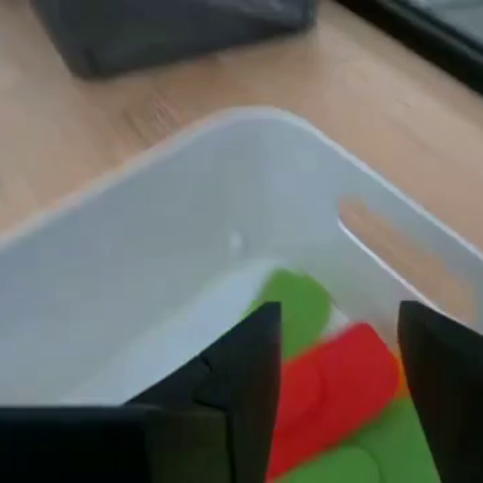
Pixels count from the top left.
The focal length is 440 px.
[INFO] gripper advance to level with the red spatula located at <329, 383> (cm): 2.5
